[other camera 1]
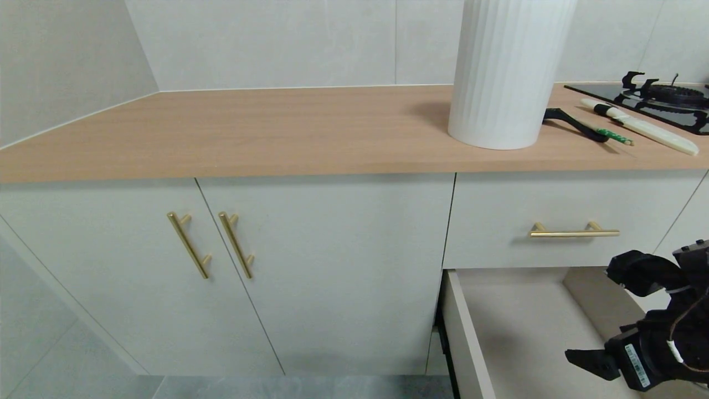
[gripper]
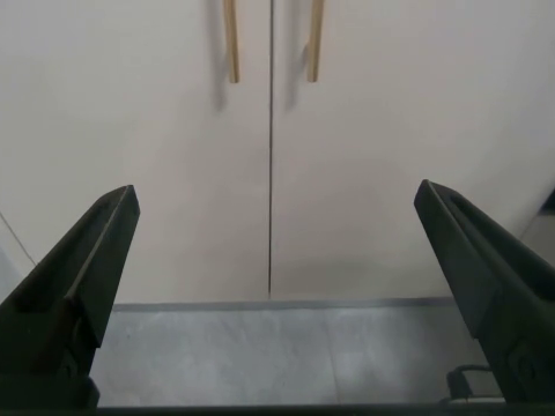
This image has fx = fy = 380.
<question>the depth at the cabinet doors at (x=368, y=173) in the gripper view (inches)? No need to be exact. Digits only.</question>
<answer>19</answer>
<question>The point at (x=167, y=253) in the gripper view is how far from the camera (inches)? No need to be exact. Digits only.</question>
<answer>23</answer>
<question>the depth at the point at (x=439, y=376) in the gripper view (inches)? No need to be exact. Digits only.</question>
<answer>29</answer>
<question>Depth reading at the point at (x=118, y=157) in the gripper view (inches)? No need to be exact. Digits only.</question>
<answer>18</answer>
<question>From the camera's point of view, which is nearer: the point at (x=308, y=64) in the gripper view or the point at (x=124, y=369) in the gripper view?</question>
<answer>point at (x=308, y=64) in the gripper view</answer>
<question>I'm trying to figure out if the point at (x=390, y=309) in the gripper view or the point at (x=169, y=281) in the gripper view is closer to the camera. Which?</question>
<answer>point at (x=169, y=281) in the gripper view</answer>
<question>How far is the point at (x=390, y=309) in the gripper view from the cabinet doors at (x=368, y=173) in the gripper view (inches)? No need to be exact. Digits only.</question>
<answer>17</answer>
